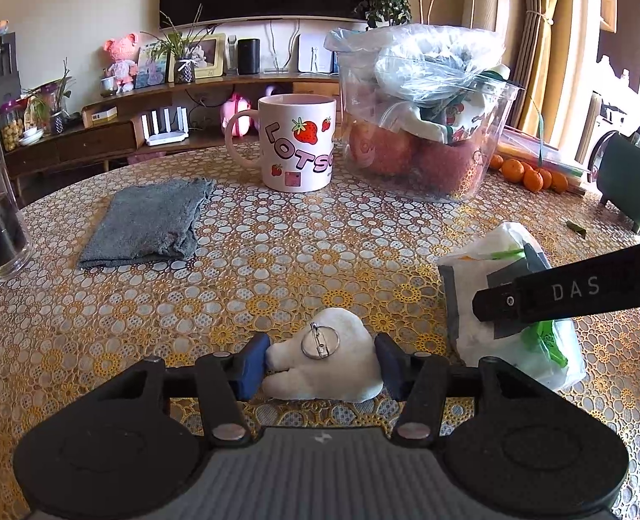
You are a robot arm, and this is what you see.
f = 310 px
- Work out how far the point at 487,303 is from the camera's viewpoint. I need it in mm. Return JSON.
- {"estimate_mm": 124}
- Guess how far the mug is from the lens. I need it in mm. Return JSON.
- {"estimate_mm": 289}
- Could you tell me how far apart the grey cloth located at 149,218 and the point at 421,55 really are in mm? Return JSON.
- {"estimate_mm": 315}
